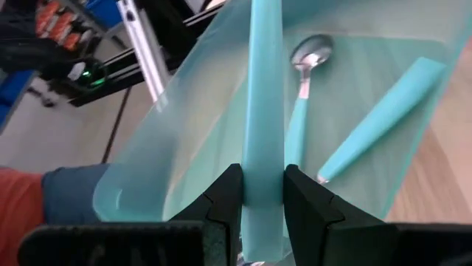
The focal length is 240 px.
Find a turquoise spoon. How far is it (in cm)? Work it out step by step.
Pixel: (264, 89)
Edge pixels: (244, 130), (283, 130)
Size in the image = 283 - 244 = 39 px
Real size ≈ 1.7 cm
Depth = focal length * real size / size in the image = 240 * 1.7 / 39 = 10.5 cm
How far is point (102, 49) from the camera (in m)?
2.652
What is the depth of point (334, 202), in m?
0.069
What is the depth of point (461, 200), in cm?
13.4
